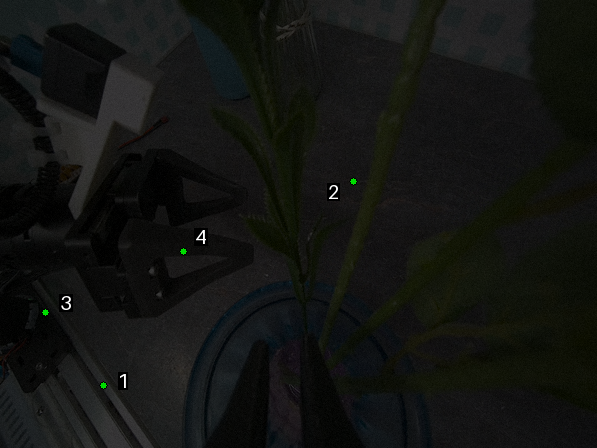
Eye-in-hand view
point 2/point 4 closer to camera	Point 4.
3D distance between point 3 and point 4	38.2cm.
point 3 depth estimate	35.2cm.
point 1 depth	31.8cm.
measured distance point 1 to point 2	43.9cm.
